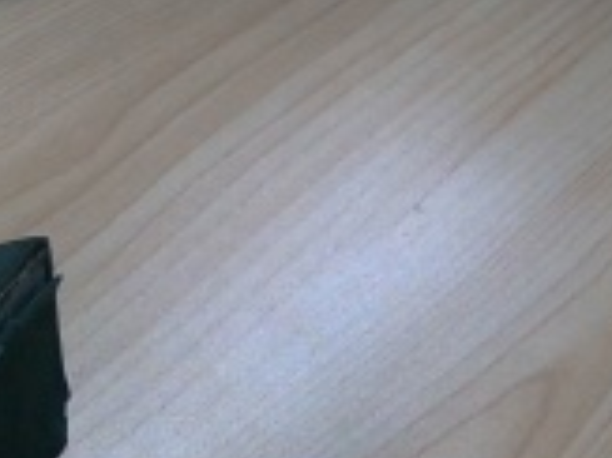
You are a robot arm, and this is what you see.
Looking at this photo, what's the depth of the spot at [148, 366]?
The spot at [148, 366] sits about 18.6 cm away.

Say how far the spot at [54, 407] is from the spot at [148, 366].
~8.4 cm

How far away from the viewer does the spot at [373, 403] sit?
Close to 18.6 cm.

Depth estimate for the spot at [54, 407], please.
About 10.3 cm from the camera.

